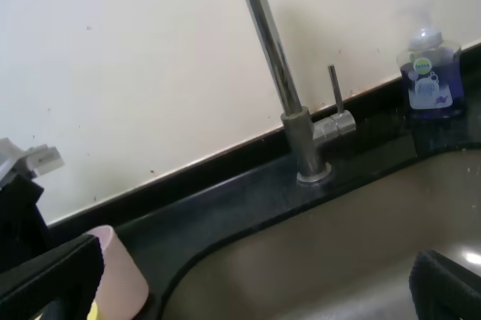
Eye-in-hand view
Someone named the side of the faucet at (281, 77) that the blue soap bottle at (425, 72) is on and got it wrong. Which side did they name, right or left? left
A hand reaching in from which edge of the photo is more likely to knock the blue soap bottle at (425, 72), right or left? right
